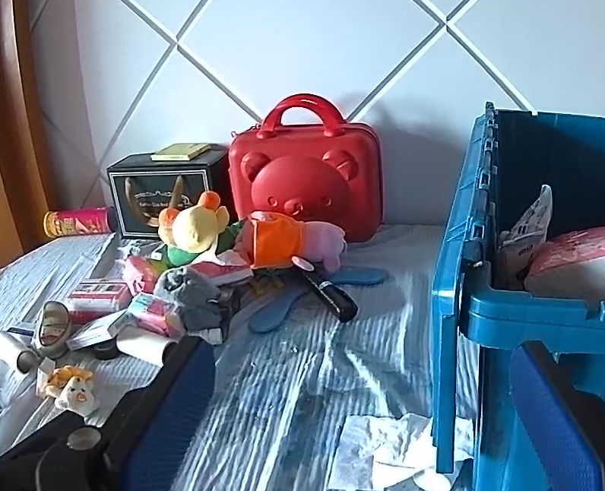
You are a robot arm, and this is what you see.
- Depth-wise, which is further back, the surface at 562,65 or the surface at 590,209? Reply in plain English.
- Of the surface at 562,65 and the surface at 590,209, the one with the larger depth is the surface at 562,65.
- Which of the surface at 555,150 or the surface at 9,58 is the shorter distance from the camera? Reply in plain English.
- Of the surface at 555,150 and the surface at 9,58, the shallower in depth is the surface at 555,150.
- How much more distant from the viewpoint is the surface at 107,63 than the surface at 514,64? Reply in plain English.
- The difference in camera distance, the surface at 107,63 minus the surface at 514,64, is 8.0 in.
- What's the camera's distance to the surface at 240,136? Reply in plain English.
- The distance between the lens and the surface at 240,136 is 35.3 in.
